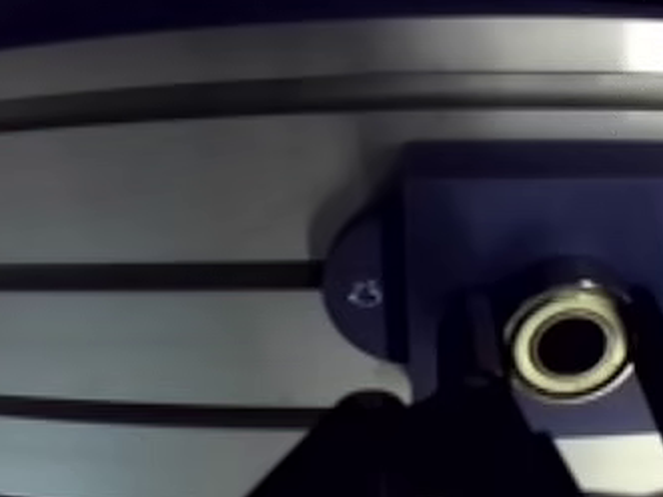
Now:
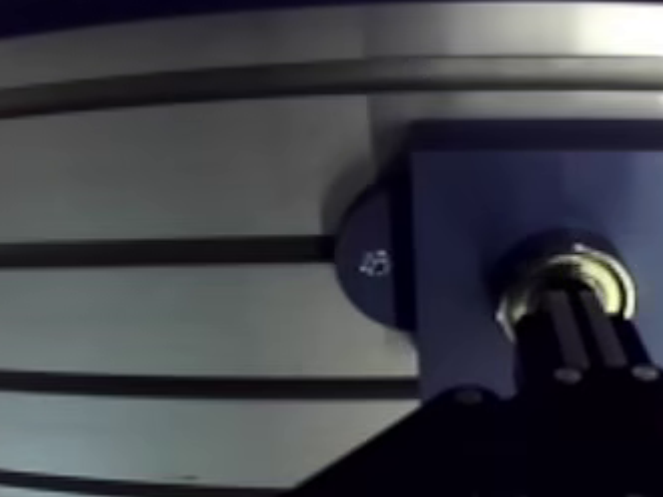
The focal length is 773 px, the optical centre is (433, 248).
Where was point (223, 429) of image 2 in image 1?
[209, 458]
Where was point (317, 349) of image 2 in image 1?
[306, 378]
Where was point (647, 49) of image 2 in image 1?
[661, 66]
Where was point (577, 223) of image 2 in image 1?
[584, 253]
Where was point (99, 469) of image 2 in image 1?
[82, 495]
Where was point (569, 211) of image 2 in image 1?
[575, 240]
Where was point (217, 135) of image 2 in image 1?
[198, 155]
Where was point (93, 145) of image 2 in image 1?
[68, 164]
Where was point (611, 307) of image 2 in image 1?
[617, 342]
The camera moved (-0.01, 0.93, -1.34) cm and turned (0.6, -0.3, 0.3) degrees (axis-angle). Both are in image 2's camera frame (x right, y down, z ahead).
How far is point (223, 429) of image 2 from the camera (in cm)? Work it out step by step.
Match in image 1: (209, 458)
Lens distortion: too large to triangulate
Estimated depth ≈ 25.0 cm
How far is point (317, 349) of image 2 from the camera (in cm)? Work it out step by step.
Match in image 1: (306, 378)
Lens distortion: small
With the camera's turn undone = (306, 378) rotated by (-0.6, 0.3, -0.3) degrees = (311, 387)
Disparity in y = 387 − 349 = 38 px
Pixels from centre = 387 − 248 = 139 px
Depth = (focal length × move down − pixels from centre × move ahead) ÷ disparity = (773 × 0.93 − 139 × (-1.34)) ÷ 38 = (718.89 − (-186.26)) ÷ 38 = 905.15 ÷ 38 = 23.8 cm
